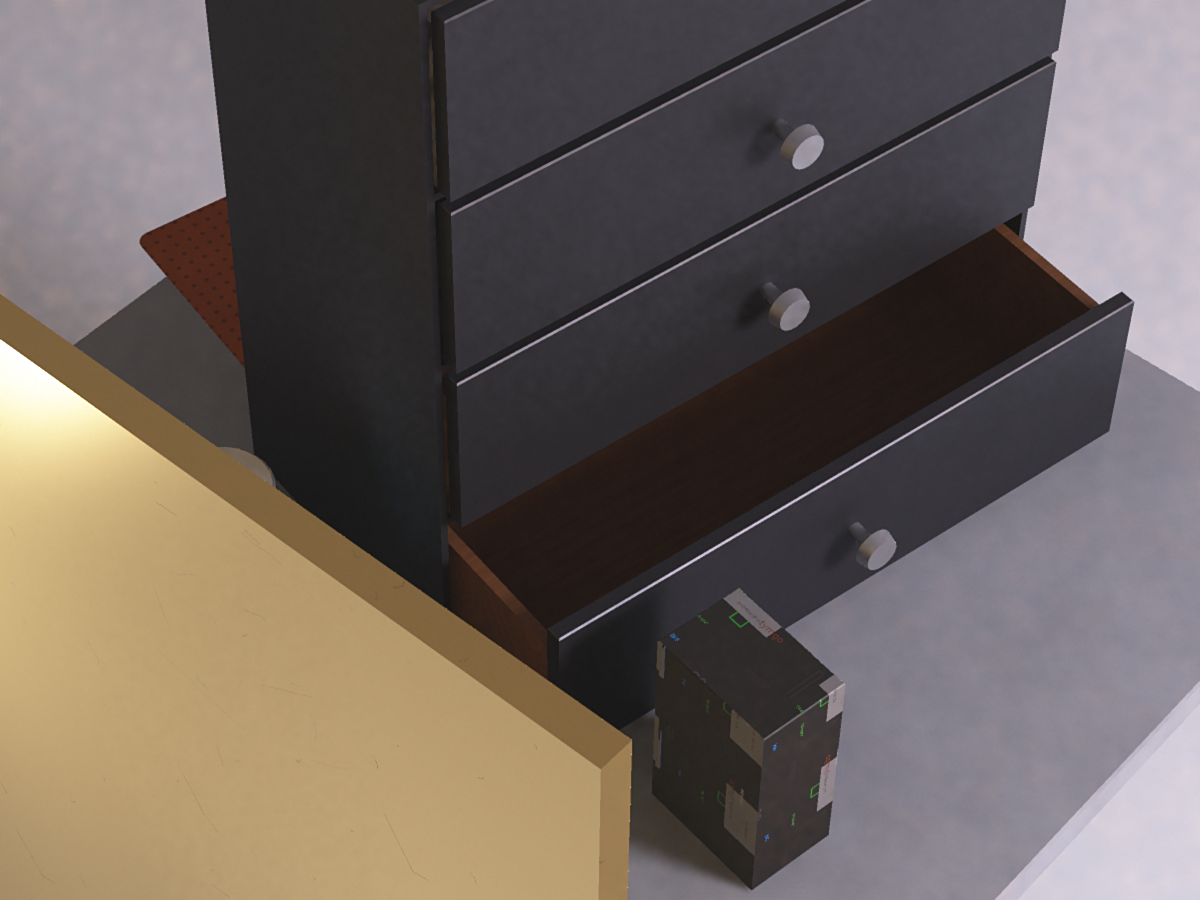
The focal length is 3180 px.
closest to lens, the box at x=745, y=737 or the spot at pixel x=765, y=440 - The box at x=745, y=737
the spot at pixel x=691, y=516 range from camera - 7.0 ft
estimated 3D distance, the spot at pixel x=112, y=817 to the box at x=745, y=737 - 1.2 ft
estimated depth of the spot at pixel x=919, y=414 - 6.6 ft
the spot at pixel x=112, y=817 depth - 5.7 ft
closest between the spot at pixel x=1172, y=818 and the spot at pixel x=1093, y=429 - The spot at pixel x=1093, y=429
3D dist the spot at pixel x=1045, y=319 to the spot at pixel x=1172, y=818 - 2.4 ft
